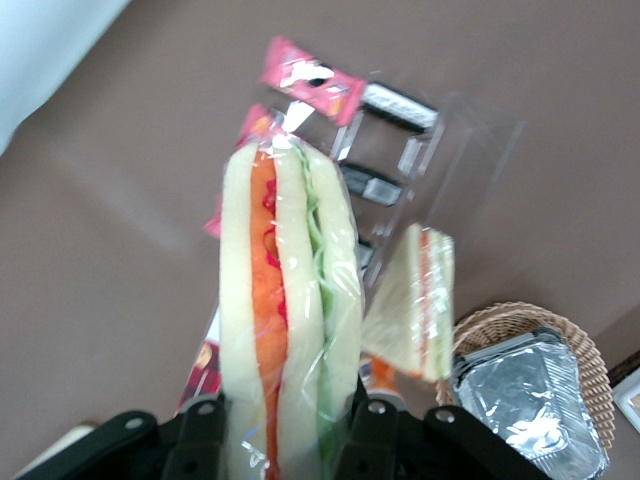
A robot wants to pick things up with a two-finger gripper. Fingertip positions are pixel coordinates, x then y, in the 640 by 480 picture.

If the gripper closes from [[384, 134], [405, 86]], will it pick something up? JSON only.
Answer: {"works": true}

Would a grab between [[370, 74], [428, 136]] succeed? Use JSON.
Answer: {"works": true}

